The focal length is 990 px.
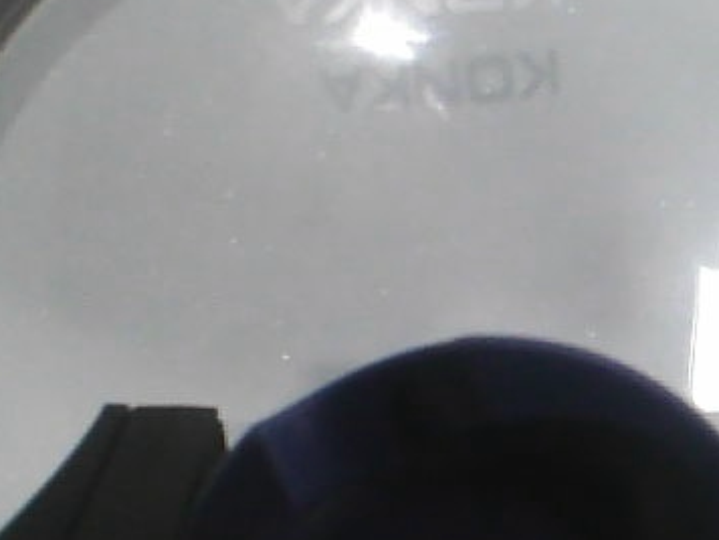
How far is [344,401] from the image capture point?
90 millimetres

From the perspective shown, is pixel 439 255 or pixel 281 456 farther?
pixel 439 255

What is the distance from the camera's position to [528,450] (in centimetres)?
9.0

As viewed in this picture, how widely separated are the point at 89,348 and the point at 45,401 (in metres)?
0.011

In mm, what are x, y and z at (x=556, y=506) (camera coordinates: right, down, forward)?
(18, 22, 91)

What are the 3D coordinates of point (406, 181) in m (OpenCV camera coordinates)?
(0.007, -0.013, 0.143)

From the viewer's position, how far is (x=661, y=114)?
0.138 metres

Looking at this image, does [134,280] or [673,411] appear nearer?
[673,411]

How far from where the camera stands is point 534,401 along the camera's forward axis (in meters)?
0.089

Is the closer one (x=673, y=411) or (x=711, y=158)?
(x=673, y=411)

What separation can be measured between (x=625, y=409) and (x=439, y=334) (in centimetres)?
6.3

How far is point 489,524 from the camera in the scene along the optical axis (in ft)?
0.301

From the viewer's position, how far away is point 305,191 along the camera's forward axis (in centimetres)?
14.4

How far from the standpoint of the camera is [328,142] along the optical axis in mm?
142

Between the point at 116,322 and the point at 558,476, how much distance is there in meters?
0.082

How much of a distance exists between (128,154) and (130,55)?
1.4cm

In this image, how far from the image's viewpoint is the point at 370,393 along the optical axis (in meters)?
0.090

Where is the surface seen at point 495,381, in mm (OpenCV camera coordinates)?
(12, 10, 89)

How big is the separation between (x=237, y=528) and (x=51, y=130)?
0.240 ft

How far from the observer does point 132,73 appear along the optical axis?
0.461ft
